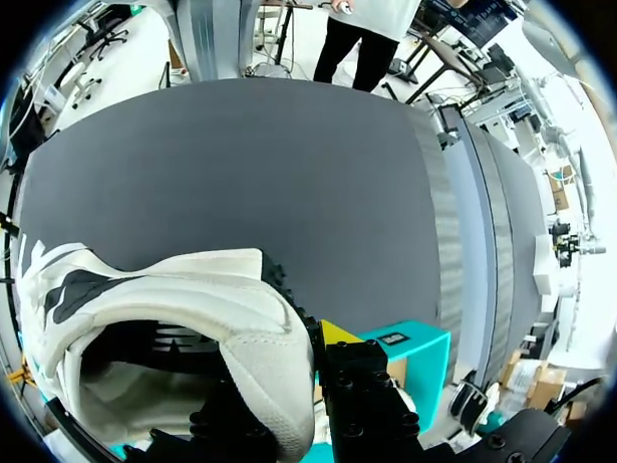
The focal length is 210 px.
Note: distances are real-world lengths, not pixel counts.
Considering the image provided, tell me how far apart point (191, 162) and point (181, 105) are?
18.3 centimetres

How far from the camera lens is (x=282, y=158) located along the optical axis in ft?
1.435

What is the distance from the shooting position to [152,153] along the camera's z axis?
14.38 inches

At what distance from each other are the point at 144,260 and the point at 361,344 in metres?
0.435

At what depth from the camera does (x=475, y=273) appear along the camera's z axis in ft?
2.389

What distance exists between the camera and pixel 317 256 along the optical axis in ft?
1.393

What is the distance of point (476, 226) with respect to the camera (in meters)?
0.726

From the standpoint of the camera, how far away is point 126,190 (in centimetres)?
33.9

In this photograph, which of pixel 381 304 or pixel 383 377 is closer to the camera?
pixel 383 377

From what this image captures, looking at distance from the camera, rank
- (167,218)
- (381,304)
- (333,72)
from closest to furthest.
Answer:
(167,218)
(381,304)
(333,72)

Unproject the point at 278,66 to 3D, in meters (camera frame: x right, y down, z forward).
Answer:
(-0.175, -0.995, 0.986)

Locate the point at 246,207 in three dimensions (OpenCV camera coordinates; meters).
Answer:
(-0.122, -0.048, 0.404)

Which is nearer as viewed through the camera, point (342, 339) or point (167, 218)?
point (342, 339)

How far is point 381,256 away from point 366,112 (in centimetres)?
39.8

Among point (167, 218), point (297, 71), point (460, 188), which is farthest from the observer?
point (297, 71)

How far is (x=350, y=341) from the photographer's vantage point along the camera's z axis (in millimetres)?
95

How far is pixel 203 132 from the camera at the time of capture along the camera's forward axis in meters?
0.401

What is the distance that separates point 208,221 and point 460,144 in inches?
41.68

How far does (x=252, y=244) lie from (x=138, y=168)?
1.080 ft

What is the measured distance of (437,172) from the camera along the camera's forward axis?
56.0 centimetres

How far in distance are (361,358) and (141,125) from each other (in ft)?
2.036

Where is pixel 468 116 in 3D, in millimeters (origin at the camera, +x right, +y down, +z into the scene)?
(1354, -999, 1218)
